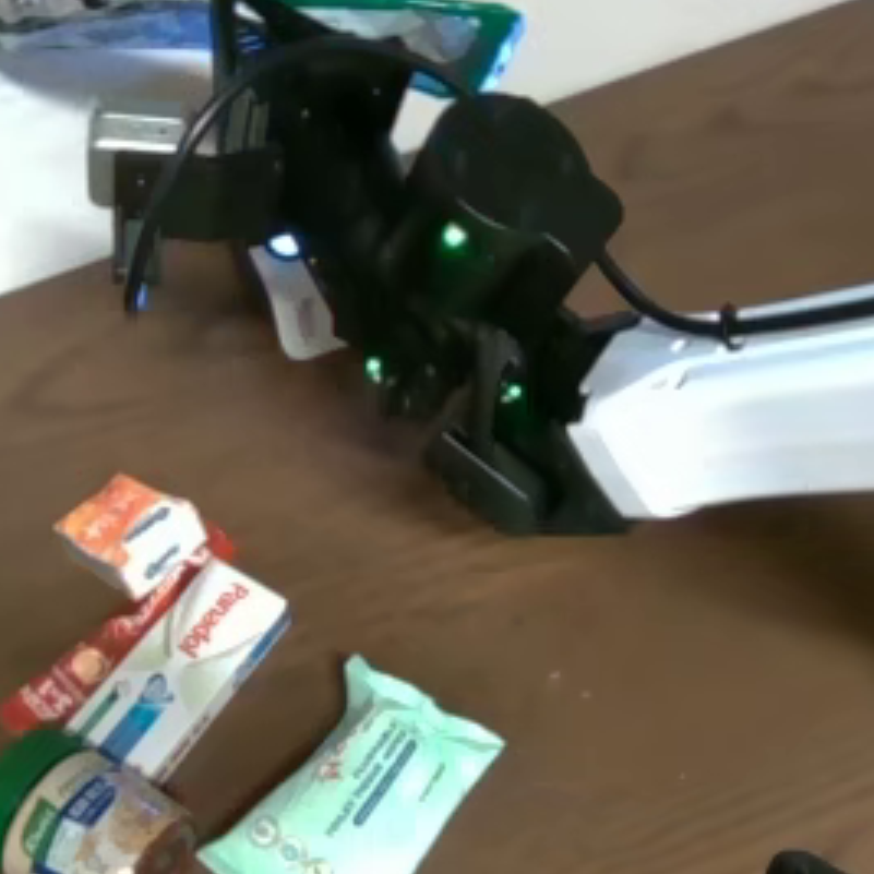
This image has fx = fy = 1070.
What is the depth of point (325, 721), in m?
0.54
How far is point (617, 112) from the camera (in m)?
0.77
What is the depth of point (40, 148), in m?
0.66
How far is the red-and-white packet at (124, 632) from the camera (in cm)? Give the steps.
Real size: about 15.1 cm
Opposite edges: (11, 731), (228, 542)
Apparent size = sqrt((228 - 11)^2 + (731 - 542)^2) = 288 px
Distance from the camera = focal length * real size / apparent size = 1070 * 15.1 / 288 = 56.1 cm
